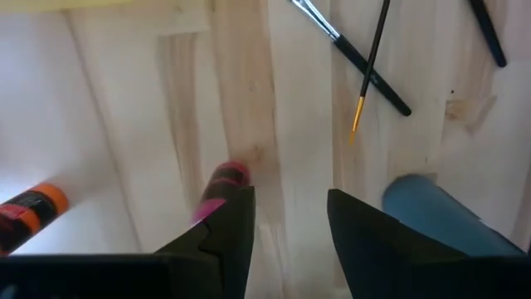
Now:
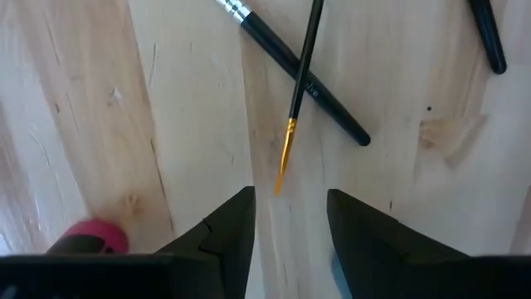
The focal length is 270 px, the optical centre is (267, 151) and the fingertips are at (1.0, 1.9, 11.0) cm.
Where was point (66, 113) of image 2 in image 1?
[226, 96]
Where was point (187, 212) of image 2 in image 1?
[288, 159]
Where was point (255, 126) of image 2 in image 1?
[335, 102]
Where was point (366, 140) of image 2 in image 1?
[408, 113]
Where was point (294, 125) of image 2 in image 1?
[362, 101]
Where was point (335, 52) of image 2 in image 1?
[388, 55]
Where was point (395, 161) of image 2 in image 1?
[428, 128]
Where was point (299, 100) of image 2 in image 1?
[366, 86]
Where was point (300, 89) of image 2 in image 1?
[367, 79]
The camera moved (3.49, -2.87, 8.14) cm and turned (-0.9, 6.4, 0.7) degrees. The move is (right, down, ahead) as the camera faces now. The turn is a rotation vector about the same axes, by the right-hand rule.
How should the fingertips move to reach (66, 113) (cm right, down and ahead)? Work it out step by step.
Match in image 1: (226, 96)
Lens distortion: small
With the camera's turn undone = (226, 96) rotated by (0.9, -6.4, -0.7) degrees = (194, 91)
Parallax in x = 194 - 66 = 128 px
Pixels from centre = 194 - 267 = -73 px
Depth = (focal length × move right - pixels from centre × move ahead) / parallax = (270 × 3.49 - (-73) × 8.14) / 128 = (942.3 - (-594.22)) / 128 = 1536.52 / 128 = 12.0 cm
Right of the camera ≈ -9.1 cm
Down from the camera ≈ -1.7 cm
Offset = (right, down, depth) - fingertips = (-9.1, -1.7, 12.0) - (1.0, 1.9, 11.0) = (-10.1, -3.6, 1.0) cm
Between the fingers? no
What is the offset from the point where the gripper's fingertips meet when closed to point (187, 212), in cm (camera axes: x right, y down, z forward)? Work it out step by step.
Match in image 1: (288, 159)
Lens distortion: small
With the camera's turn undone = (288, 159) rotated by (0.9, -6.4, -0.7) degrees = (258, 155)
Parallax in x = 258 - 187 = 71 px
Pixels from centre = 258 - 267 = -9 px
Depth = (focal length × move right - pixels from centre × move ahead) / parallax = (270 × 3.49 - (-9) × 8.14) / 71 = (942.3 - (-73.26)) / 71 = 1015.56 / 71 = 14.3 cm
Right of the camera = (x - centre x) × depth / focal length = (187 - 267) × 14.3 / 270 = -4.2 cm
Down from the camera = (y - centre y) × depth / focal length = (212 - 151) × 14.3 / 270 = 3.2 cm
Offset = (right, down, depth) - fingertips = (-4.2, 3.2, 14.3) - (1.0, 1.9, 11.0) = (-5.2, 1.3, 3.3) cm
Between the fingers? no
